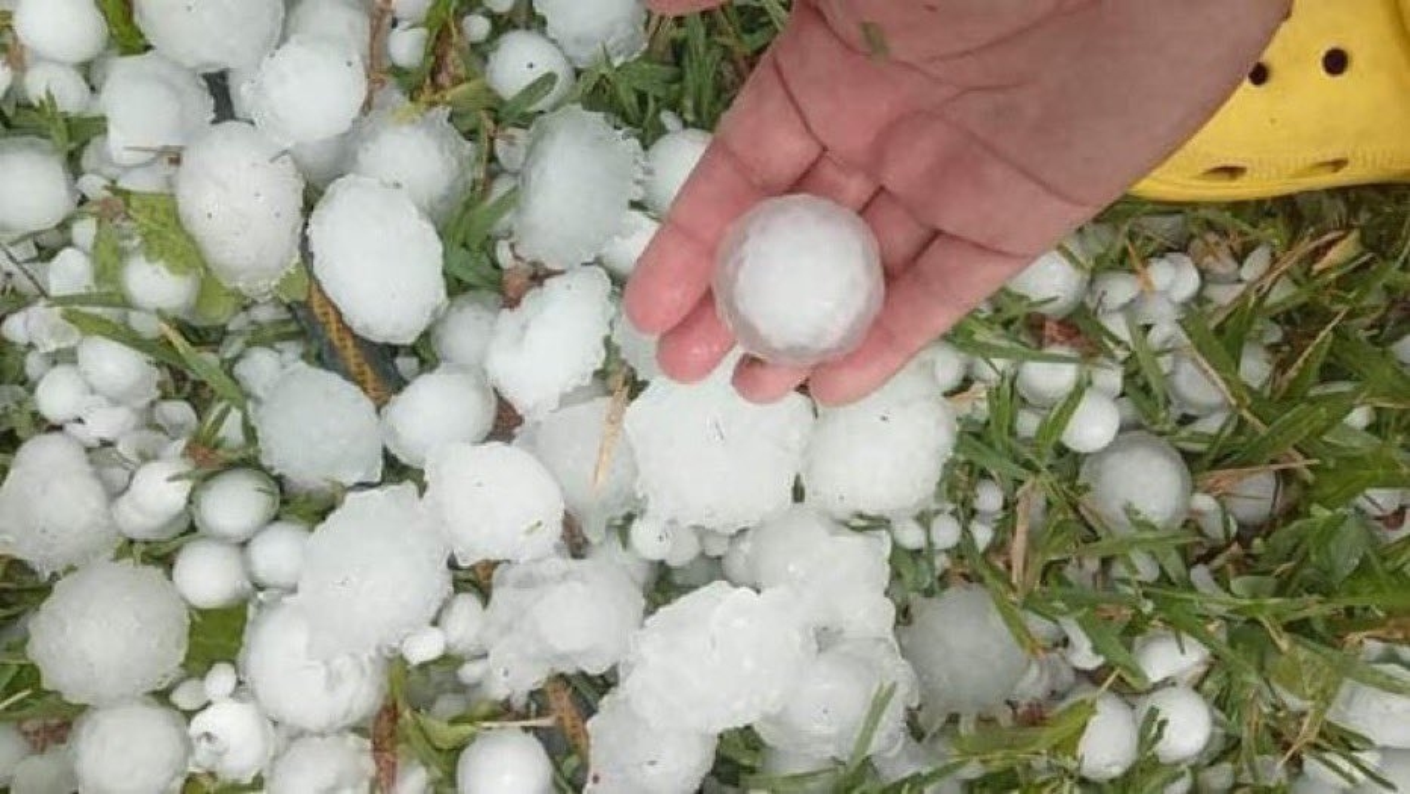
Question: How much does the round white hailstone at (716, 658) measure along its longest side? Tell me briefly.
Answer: It measures roughly 5.1 centimetres.

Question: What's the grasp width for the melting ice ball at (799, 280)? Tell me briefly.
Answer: Close to 4.1 centimetres.

